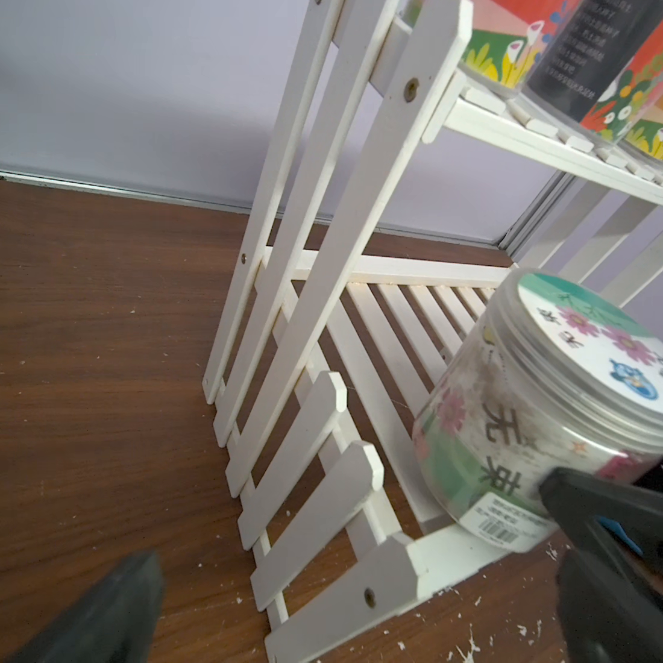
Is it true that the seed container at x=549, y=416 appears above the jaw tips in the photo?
Yes.
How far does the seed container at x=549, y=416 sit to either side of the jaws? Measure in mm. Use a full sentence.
Laterally, the seed container at x=549, y=416 lies away from the gripper tips by 70 millimeters right.
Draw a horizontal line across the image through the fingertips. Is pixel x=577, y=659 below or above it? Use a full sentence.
Pixel x=577, y=659 appears below the fingertips in the image.
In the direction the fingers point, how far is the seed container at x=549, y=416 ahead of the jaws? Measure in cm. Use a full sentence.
Along the tool axis, the seed container at x=549, y=416 sits beyond the tool tip by 5.2 centimeters.
